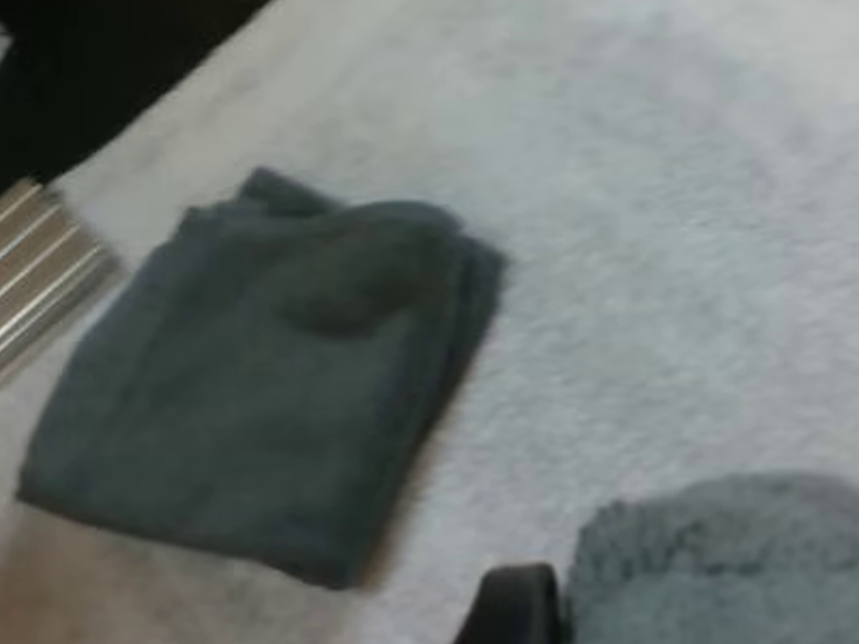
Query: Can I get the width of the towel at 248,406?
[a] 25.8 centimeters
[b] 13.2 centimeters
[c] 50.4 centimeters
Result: b
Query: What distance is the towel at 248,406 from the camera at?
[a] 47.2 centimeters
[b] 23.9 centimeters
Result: a
